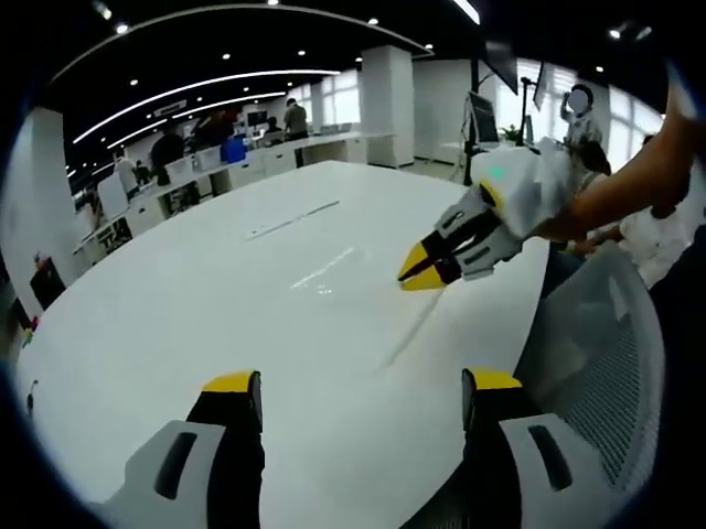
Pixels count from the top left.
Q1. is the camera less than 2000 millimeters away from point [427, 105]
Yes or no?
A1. No

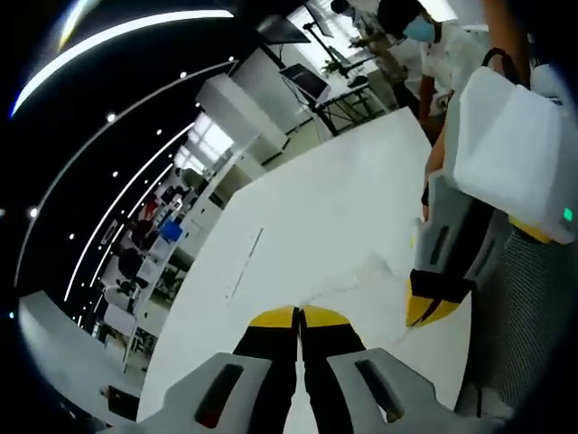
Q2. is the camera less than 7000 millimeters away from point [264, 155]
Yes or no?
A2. Yes

